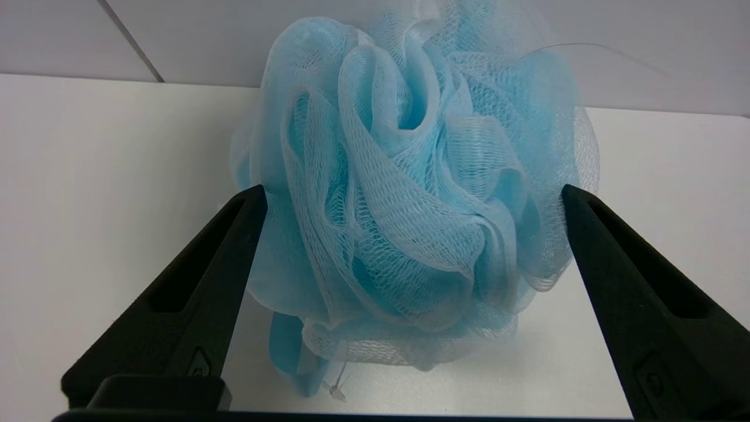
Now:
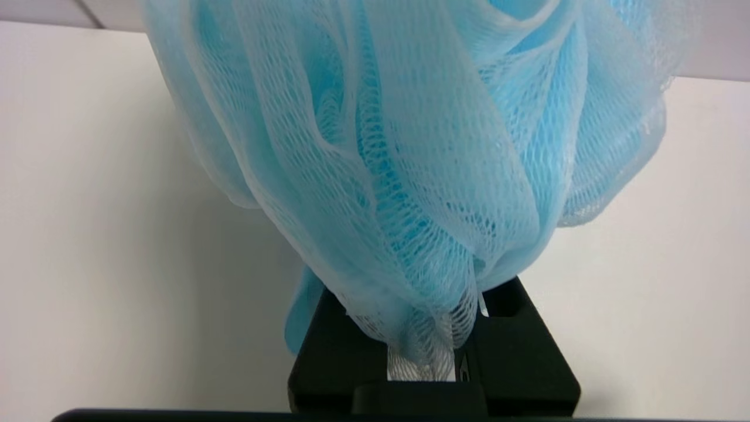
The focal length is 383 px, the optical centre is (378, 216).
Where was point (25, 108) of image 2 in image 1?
[100, 145]
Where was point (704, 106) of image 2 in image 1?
[638, 132]
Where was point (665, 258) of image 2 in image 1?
hidden
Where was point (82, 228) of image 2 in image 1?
[144, 236]
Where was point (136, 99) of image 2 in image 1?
[182, 136]
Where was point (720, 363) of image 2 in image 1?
hidden
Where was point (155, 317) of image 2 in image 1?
hidden
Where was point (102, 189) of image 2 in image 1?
[158, 206]
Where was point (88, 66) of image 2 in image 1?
[145, 111]
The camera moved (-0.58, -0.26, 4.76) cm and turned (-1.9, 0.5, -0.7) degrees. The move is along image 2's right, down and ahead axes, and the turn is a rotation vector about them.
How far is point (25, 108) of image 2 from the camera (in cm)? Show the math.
In image 1: (100, 145)
Lens distortion: small
Without the rotation = (100, 145) rotated by (1.9, -0.5, 0.7) degrees = (94, 128)
Parallax in x = 94 − 25 = 69 px
Pixels from centre = 94 − 378 = -284 px
Depth = (focal length × move right − pixels from centre × move ahead) / parallax = (383 × (-0.58) − (-284) × 4.76) / 69 = (-222.14 − (-1351.84)) / 69 = 1129.7 / 69 = 16.4 cm
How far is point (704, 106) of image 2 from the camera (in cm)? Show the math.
In image 1: (638, 132)
Lens distortion: small
Without the rotation = (638, 132) rotated by (1.9, -0.5, 0.7) degrees = (636, 122)
Parallax in x = 636 − 704 = -68 px
Pixels from centre = 636 − 378 = 258 px
Depth = (focal length × move right − pixels from centre × move ahead) / parallax = (383 × (-0.58) − 258 × 4.76) / (-68) = (-222.14 − 1228.08) / (-68) = -1450.22 / (-68) = 21.3 cm
